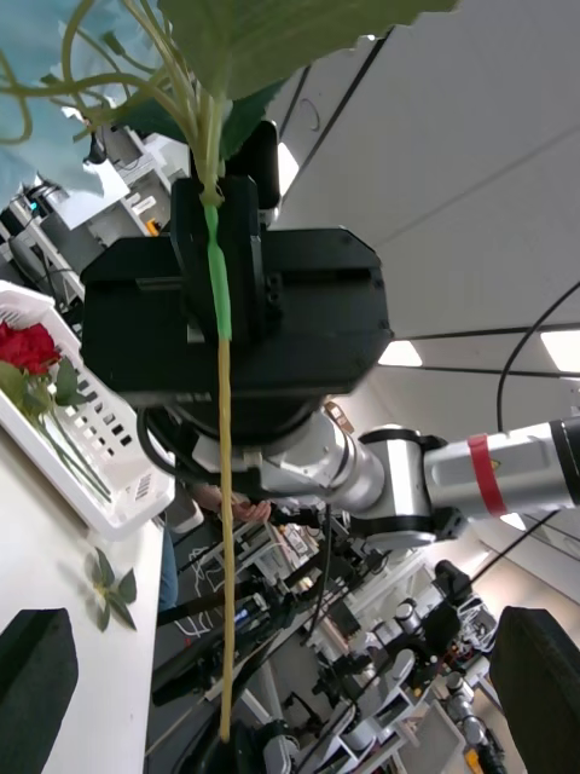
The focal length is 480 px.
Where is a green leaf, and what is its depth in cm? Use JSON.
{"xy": [127, 589], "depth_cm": 62.5}
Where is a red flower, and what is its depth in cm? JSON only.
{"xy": [36, 351], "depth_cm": 71.5}
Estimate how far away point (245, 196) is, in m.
0.131
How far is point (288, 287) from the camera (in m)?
0.183
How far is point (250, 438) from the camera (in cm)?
23.4
